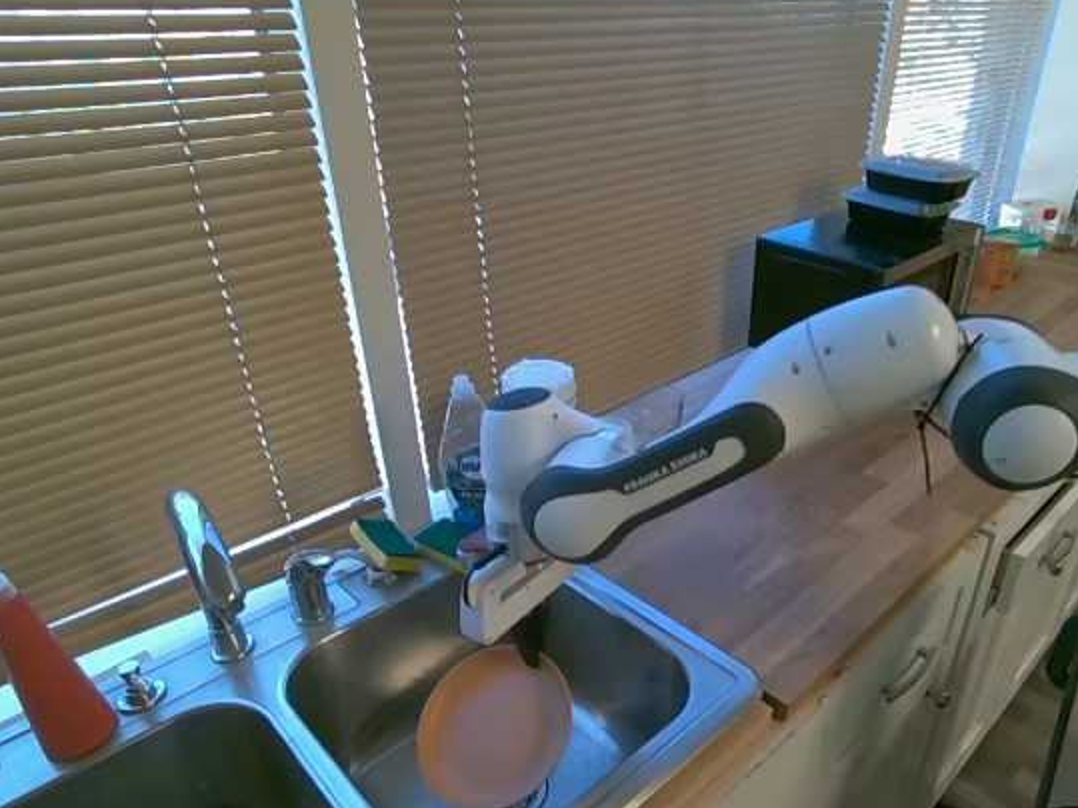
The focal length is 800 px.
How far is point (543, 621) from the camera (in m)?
0.975
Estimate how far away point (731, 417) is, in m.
0.709
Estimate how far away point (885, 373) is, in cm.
68.8
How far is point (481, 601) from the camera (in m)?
0.853
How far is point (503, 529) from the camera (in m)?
0.868
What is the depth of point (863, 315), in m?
0.701
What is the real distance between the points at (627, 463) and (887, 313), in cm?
26.2
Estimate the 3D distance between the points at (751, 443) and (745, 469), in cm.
2.6
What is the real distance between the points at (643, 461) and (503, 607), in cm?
26.7
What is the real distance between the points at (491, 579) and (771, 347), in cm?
38.0
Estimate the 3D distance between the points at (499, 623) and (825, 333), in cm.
46.0
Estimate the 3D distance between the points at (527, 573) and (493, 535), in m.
0.065
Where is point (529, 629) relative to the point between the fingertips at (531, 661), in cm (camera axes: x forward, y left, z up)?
-4.4, -0.2, 4.9
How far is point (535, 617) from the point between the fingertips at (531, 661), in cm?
7.4
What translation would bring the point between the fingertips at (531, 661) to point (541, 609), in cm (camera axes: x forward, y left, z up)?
-3.2, -1.5, 7.0
